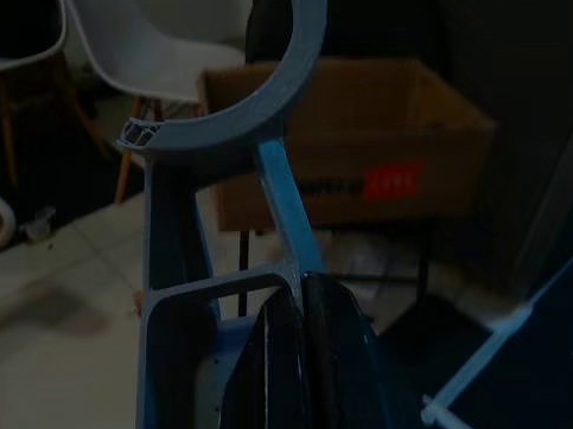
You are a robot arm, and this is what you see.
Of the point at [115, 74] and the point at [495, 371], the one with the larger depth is the point at [115, 74].
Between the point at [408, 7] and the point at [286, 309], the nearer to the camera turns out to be the point at [286, 309].
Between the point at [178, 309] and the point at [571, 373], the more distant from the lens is the point at [571, 373].
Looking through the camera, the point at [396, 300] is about 1058 mm away.
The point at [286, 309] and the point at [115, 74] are 1252 mm apart.
